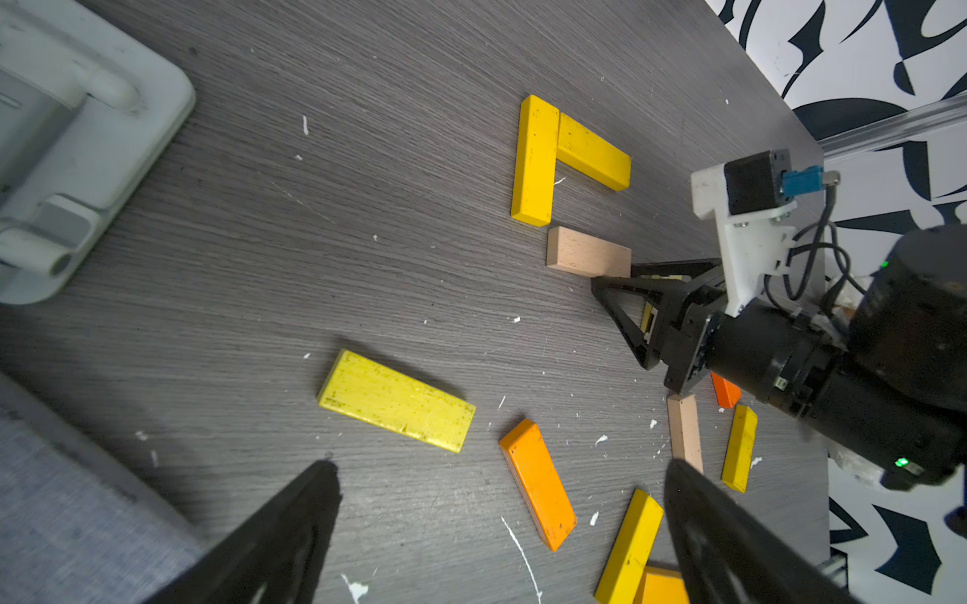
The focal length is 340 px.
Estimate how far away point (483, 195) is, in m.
0.245
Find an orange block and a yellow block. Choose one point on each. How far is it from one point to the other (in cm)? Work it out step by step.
Orange block: at (522, 445), depth ≈ 23.3 cm
Yellow block: at (370, 393), depth ≈ 18.3 cm
Difference in the image plane ≈ 9.9 cm
Depth difference = 23.3 - 18.3 = 5.0 cm
Distance = √(difference in the image plane² + depth difference²) = √(9.9² + 5.0²) = 11.1 cm
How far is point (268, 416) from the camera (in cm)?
16.9
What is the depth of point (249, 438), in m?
0.165
